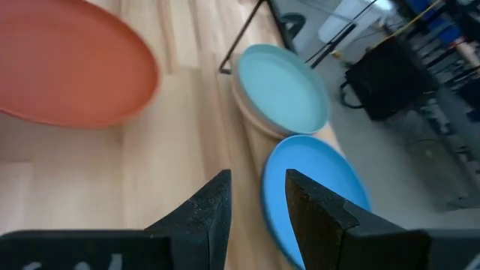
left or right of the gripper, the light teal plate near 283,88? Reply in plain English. I'd say right.
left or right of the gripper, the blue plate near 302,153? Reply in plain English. I'd say right.
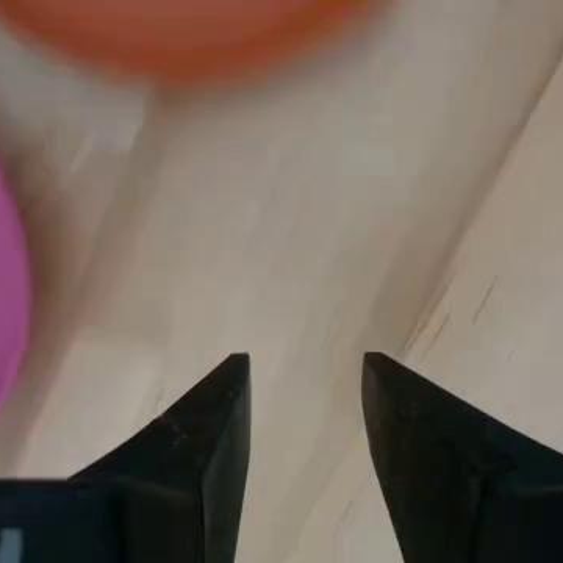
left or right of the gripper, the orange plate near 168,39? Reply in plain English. I'd say left.
